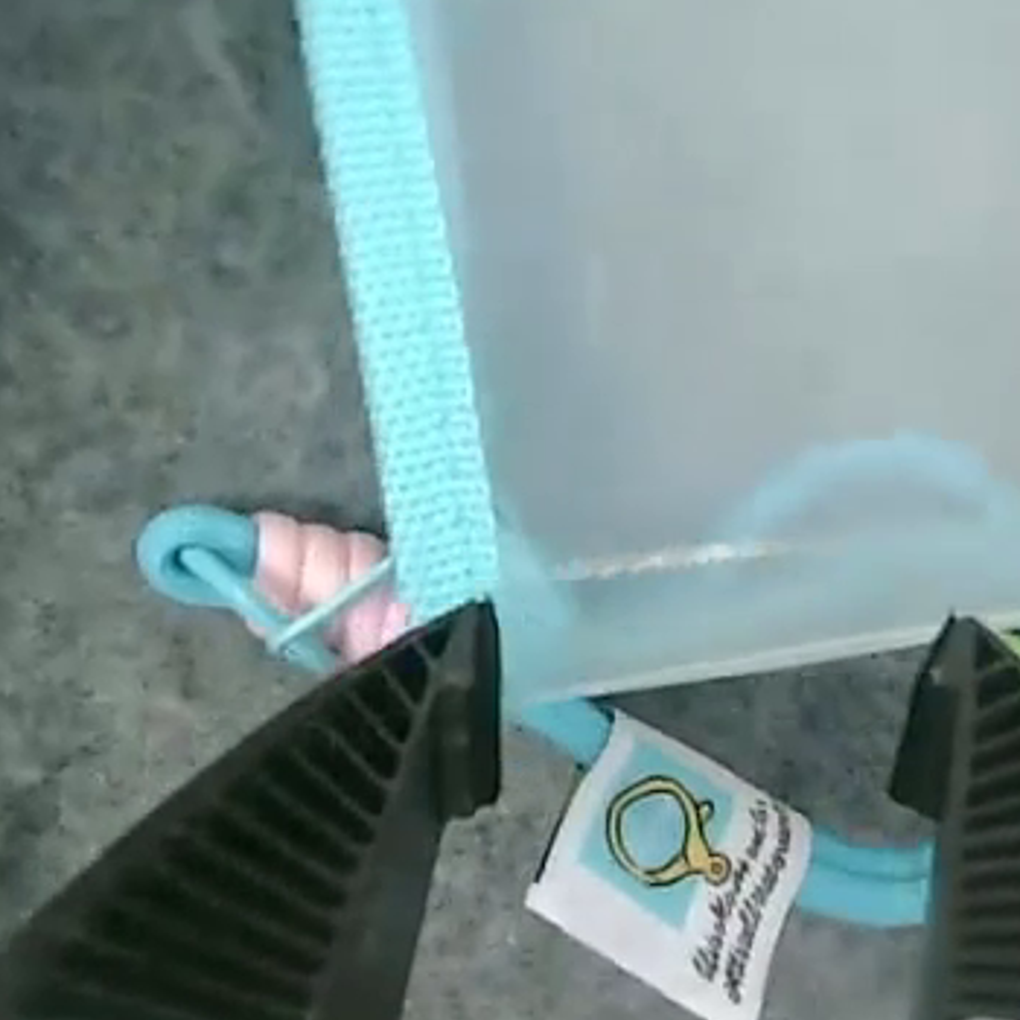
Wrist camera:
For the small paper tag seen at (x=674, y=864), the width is 3.3 centimetres.
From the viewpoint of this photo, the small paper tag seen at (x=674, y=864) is 17.0 centimetres away.
